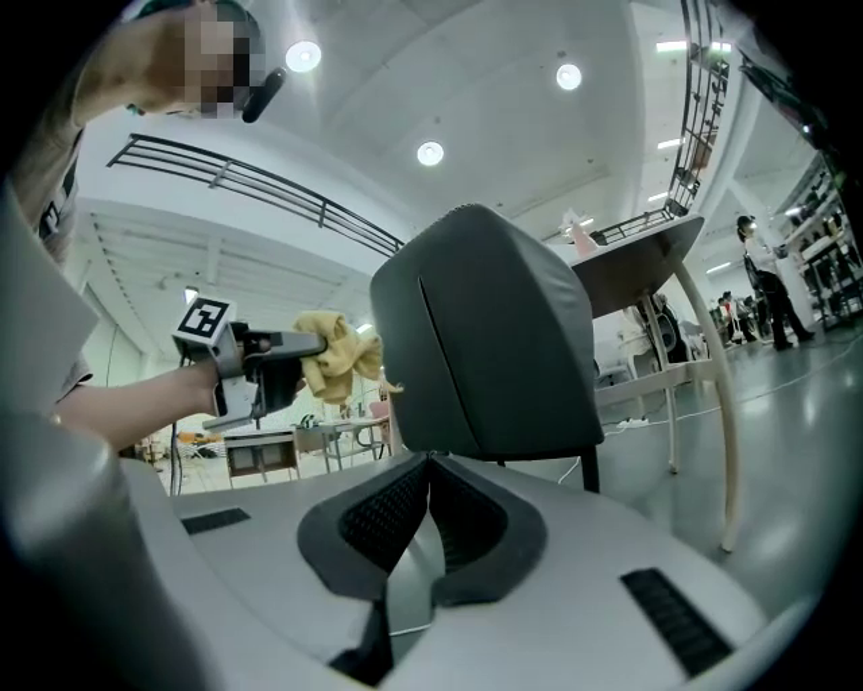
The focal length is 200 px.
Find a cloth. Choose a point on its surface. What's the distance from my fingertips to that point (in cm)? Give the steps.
Where the fingertips would meet: pixel (418, 444), depth: about 10.7 cm
Cloth: pixel (337, 354), depth: about 26.8 cm
Forward = object depth - fingertip depth = 26.8 - 10.7 = 16.1 cm
Right of the fingertips: about -12.3 cm
Down from the fingertips: about -4.6 cm
Total distance = sqrt(forward^2 + right^2 + down^2) = sqrt(16.1^2 + (-12.3)^2 + (-4.6)^2) = 20.8 cm
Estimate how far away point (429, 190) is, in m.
4.79
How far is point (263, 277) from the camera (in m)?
2.44
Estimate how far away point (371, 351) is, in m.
0.29
